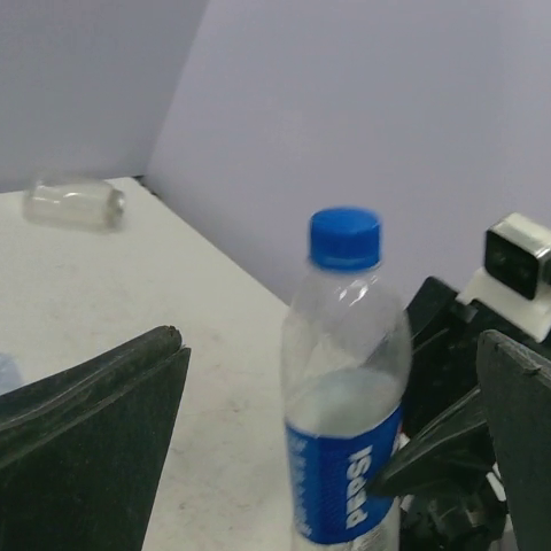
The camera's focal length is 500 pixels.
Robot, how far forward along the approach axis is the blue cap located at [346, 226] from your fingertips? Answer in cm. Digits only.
6

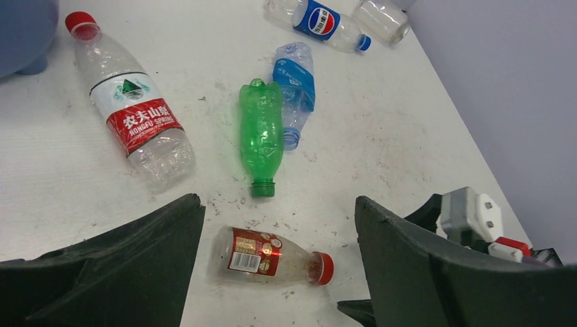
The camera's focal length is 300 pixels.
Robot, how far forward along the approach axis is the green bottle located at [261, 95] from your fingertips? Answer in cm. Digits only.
24

